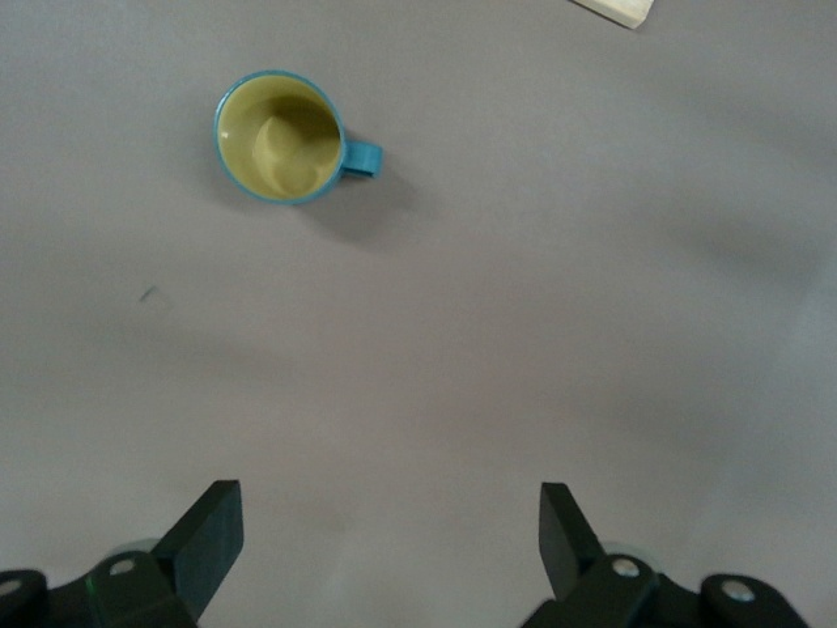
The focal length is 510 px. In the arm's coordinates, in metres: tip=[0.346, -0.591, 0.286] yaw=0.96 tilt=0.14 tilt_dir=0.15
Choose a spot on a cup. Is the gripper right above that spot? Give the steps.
Cup: at (283, 149)
Going straight down, the gripper lands at: (378, 327)
Gap right in the image ≈ -0.071 m
Gap up in the image ≈ 0.153 m
Image right, in the arm's axes = (cos(yaw), sin(yaw)) = (cos(0.96), sin(0.96)) = (0.574, 0.819)
Image up, in the arm's axes = (-sin(yaw), cos(yaw)) = (-0.819, 0.574)
Move = gap right × image right + gap up × image up = -0.071 × (0.574, 0.819) + 0.153 × (-0.819, 0.574) = (-0.166, 0.030) m
Goal = tip + move = (0.346, -0.591) + (-0.166, 0.030) = (0.180, -0.561) m
Length of the move = √((-0.166)² + 0.030²) = 0.169 m
Lined up (within 0.02 m)? 0.169 ≥ 0.02, so no
